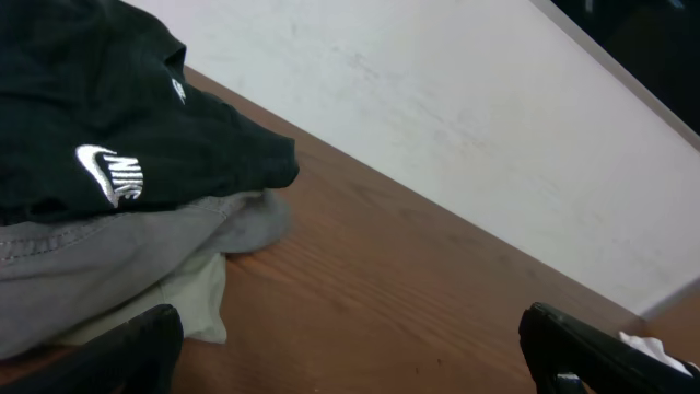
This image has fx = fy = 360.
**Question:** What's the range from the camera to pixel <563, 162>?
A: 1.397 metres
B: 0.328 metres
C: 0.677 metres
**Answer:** C

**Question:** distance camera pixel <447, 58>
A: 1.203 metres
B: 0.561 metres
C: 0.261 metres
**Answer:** B

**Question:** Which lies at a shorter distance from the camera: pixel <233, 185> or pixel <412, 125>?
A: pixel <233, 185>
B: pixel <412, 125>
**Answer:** A

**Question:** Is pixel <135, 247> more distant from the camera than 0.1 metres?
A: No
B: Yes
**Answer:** B

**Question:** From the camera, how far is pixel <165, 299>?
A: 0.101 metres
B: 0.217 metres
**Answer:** B

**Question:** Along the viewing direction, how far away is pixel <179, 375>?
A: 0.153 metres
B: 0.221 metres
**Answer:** B

